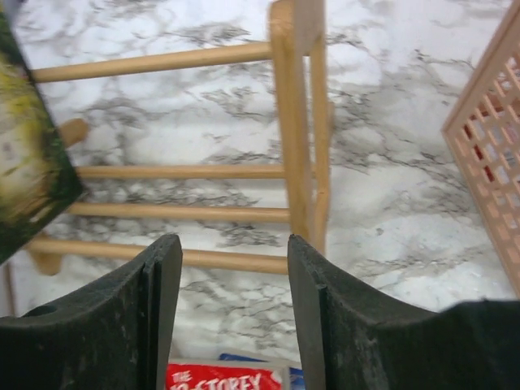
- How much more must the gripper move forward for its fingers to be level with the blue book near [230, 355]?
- Something like 0.028 m.
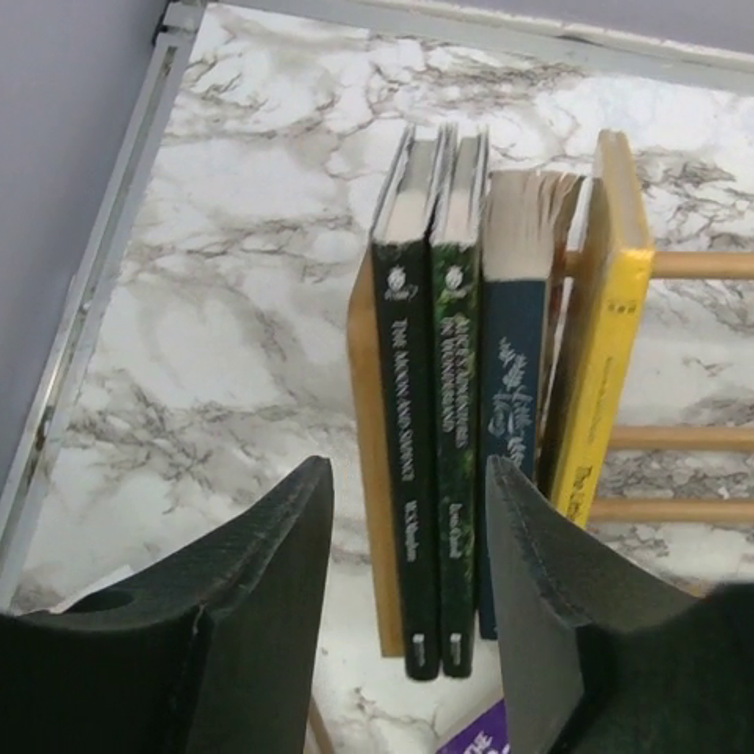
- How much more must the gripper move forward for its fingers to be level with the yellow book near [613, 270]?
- Something like 0.076 m.
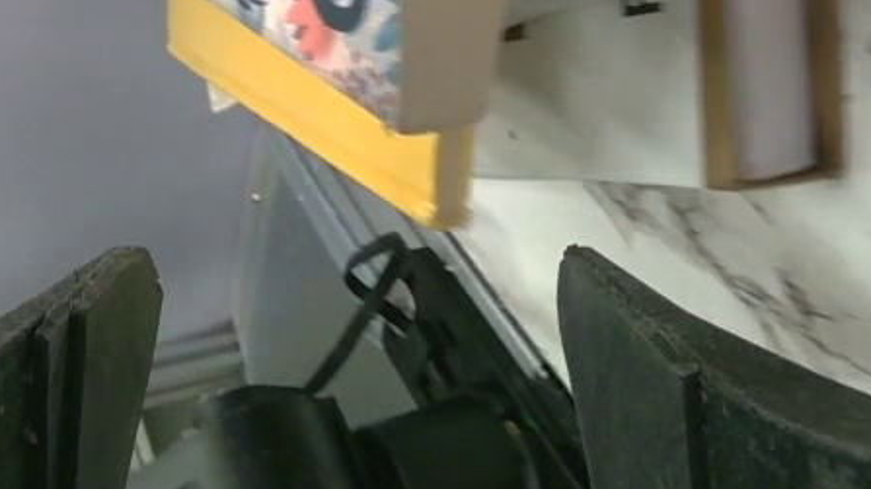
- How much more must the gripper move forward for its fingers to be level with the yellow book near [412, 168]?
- Something like 0.049 m.
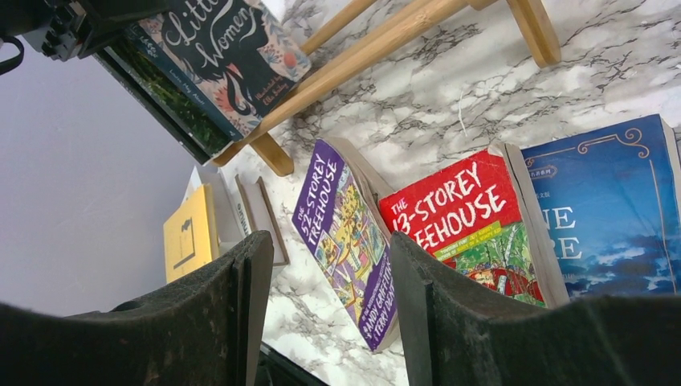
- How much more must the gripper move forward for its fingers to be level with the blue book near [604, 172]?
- Something like 0.057 m.
